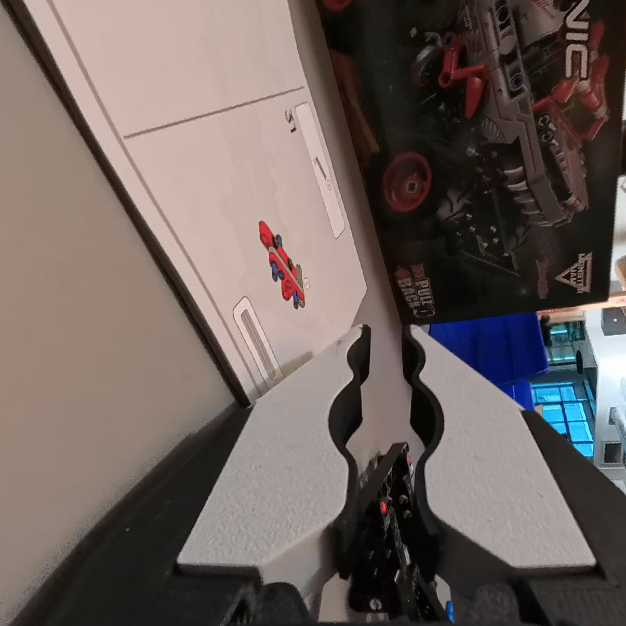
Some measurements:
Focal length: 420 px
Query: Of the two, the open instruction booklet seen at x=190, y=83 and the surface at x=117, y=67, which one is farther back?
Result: The open instruction booklet seen at x=190, y=83
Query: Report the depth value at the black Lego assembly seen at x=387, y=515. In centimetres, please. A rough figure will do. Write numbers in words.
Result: Sixteen centimetres
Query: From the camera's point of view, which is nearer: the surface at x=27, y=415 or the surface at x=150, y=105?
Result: The surface at x=27, y=415
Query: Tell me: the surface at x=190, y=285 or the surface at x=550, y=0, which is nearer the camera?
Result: The surface at x=190, y=285
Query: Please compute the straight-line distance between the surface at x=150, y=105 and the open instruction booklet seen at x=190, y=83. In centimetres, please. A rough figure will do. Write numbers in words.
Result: Two centimetres
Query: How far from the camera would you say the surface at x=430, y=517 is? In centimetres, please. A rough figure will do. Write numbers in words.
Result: Six centimetres
